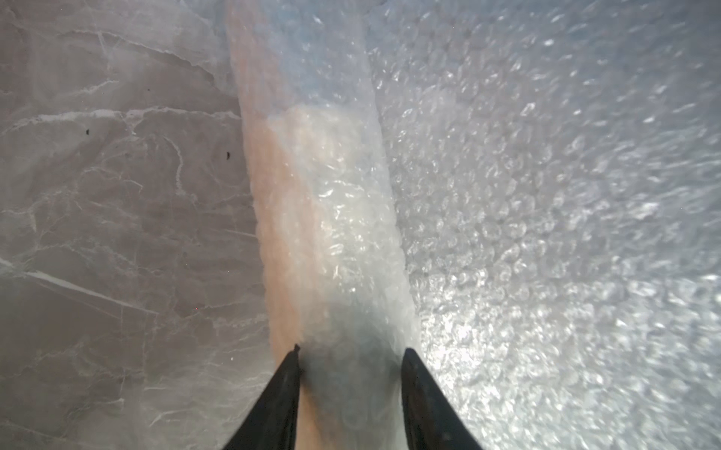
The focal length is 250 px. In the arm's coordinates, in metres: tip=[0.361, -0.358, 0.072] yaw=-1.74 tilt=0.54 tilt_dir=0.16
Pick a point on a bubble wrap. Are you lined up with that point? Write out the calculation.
Bubble wrap: at (549, 108)
Spot straight below the gripper: (372, 316)
Offset right in the image ≈ 0.093 m
Offset up in the image ≈ 0.106 m
Image right, in the arm's axes = (cos(yaw), sin(yaw)) = (cos(-1.74), sin(-1.74)) = (-0.168, -0.986)
Image up, in the arm's axes = (-sin(yaw), cos(yaw)) = (0.986, -0.168)
Move = offset right × image right + offset up × image up = 0.093 × (-0.168, -0.986) + 0.106 × (0.986, -0.168) = (0.089, -0.110) m
Target = tip + move = (0.361, -0.358) + (0.089, -0.110) = (0.450, -0.468) m
Distance to move = √(0.089² + (-0.110)²) = 0.141 m
Lined up (within 0.02 m)? 0.141 ≥ 0.02, so no
